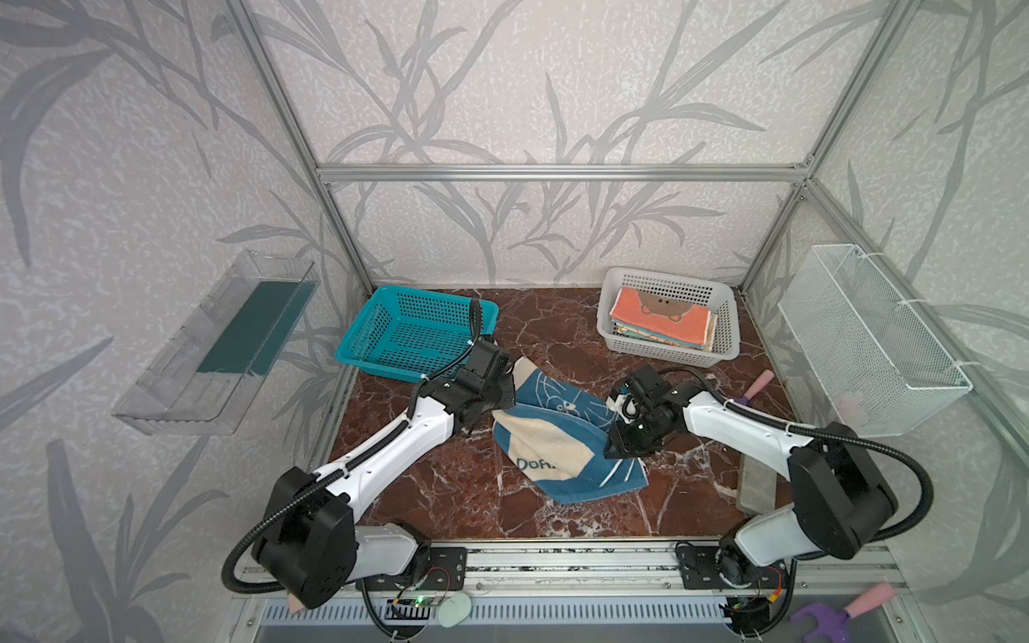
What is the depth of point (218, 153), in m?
0.709
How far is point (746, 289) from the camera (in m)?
1.266
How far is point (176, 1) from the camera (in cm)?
62.4
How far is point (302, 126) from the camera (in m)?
0.888
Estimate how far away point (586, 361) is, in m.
1.072
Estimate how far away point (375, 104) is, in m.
0.868
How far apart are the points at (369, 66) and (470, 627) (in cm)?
109.5
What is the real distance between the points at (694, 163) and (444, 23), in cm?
63.6
